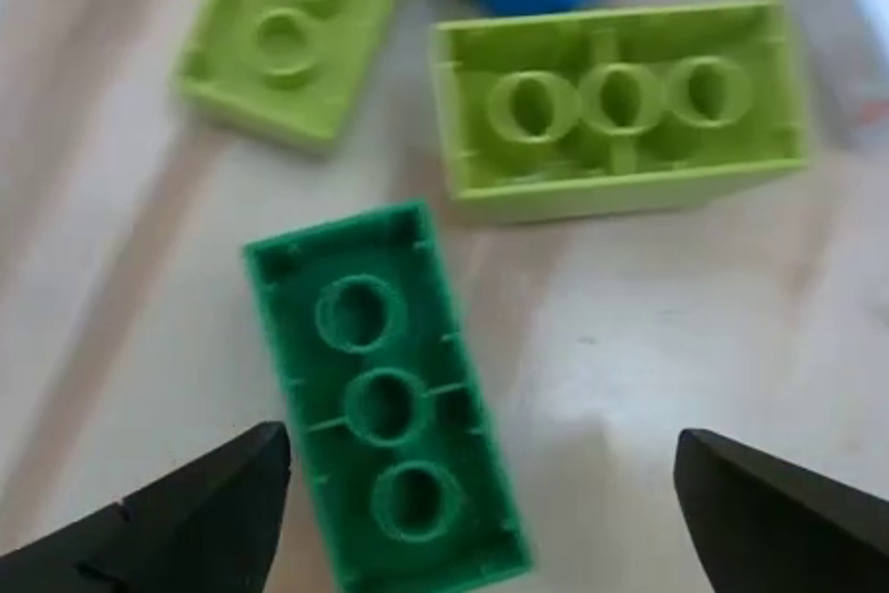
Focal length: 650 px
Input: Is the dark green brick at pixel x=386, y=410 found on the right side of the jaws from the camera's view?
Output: No
